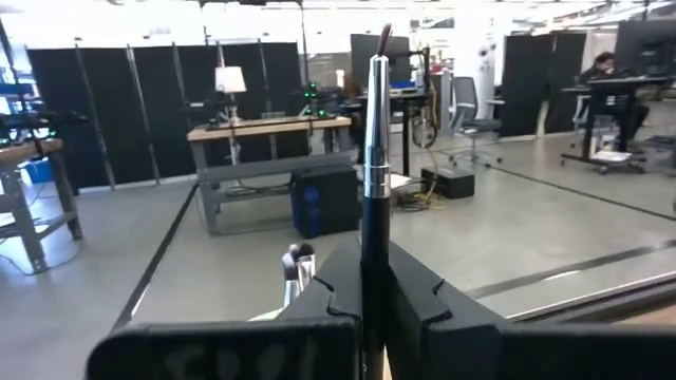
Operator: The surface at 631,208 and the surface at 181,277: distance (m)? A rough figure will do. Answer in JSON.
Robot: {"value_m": 3.3}
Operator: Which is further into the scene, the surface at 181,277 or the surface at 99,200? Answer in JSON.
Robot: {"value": "surface at 99,200"}
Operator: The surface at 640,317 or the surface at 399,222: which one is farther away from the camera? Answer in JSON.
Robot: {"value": "surface at 399,222"}
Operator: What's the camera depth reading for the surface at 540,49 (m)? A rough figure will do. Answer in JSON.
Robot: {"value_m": 4.7}
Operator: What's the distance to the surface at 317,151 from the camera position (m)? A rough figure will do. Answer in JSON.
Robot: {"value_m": 3.1}
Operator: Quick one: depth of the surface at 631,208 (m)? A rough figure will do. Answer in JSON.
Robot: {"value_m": 2.6}
